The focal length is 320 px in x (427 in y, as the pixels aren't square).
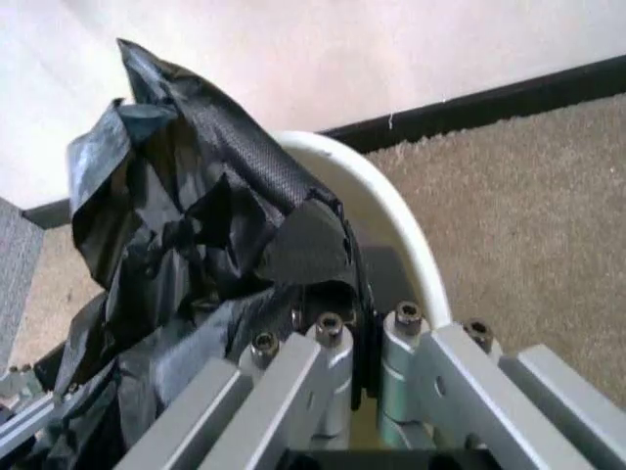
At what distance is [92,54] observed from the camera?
0.417 m

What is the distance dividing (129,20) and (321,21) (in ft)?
0.766

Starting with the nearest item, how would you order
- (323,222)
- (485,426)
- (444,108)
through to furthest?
(485,426) → (323,222) → (444,108)

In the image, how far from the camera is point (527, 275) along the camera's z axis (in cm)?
41.5

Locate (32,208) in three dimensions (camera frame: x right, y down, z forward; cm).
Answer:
(-61.2, -5.0, 69.4)

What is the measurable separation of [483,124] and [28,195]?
2.897ft

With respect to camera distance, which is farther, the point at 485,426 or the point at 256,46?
the point at 256,46

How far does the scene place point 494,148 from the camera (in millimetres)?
479

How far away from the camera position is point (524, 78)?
437 millimetres

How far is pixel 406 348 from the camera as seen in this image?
0.086 metres

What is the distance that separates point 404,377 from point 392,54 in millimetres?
397

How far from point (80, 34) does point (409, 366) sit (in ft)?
1.621

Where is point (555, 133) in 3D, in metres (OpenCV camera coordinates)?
(0.358, -0.114, 0.458)

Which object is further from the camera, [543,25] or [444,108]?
[444,108]

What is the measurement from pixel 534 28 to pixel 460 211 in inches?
7.47

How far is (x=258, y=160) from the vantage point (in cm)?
14.2

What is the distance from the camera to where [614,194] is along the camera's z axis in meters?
0.412

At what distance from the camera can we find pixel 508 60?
417 mm

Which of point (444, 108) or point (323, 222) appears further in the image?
point (444, 108)

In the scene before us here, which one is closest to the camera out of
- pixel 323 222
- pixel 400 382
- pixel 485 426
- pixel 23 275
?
pixel 485 426

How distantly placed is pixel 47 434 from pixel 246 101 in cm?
38.3

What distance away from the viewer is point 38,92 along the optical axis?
465 millimetres

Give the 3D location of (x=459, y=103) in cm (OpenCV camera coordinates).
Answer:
(22.2, -15.0, 46.9)
